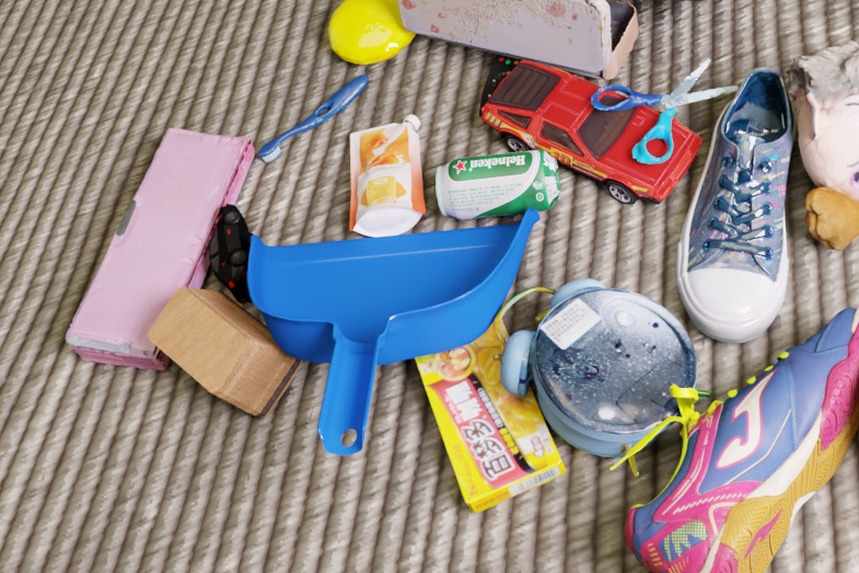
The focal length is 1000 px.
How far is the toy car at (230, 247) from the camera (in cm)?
87.7
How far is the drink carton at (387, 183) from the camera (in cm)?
90.6
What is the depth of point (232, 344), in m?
0.77
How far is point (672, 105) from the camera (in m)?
0.84
